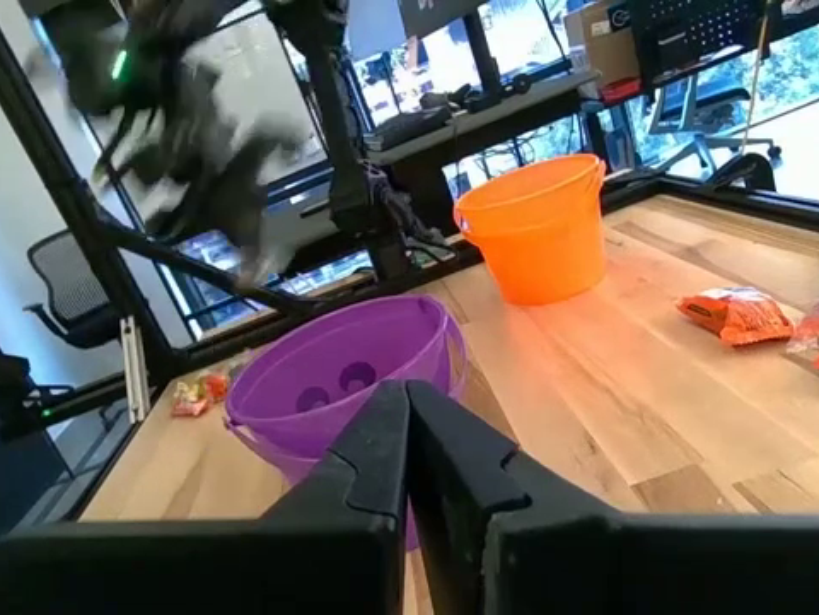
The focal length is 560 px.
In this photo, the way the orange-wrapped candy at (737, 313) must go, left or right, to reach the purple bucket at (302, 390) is left.
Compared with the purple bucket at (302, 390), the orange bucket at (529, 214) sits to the right in the photo.
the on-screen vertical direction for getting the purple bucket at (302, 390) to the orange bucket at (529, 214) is up
